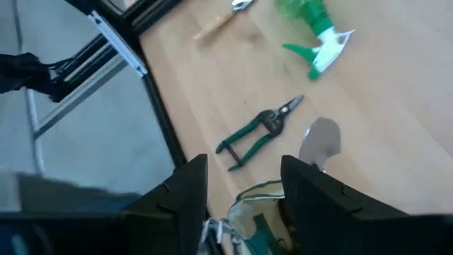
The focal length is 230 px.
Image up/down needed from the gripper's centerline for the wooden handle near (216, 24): Up.
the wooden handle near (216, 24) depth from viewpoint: 46.0 centimetres.
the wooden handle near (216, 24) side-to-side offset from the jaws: 3.0 centimetres to the left.
